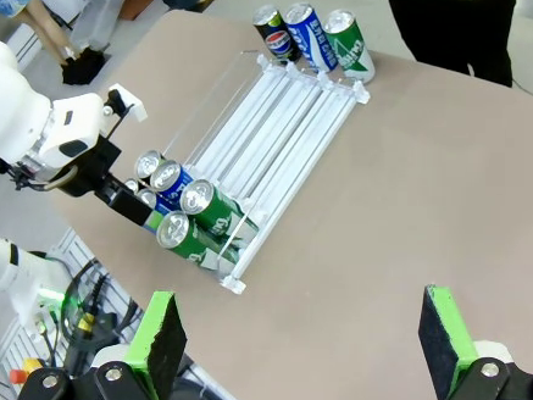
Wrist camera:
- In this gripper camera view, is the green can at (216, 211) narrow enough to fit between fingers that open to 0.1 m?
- yep
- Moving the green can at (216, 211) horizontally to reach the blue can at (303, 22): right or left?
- right
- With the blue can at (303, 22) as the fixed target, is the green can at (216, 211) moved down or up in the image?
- up
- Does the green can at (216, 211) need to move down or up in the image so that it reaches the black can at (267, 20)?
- up
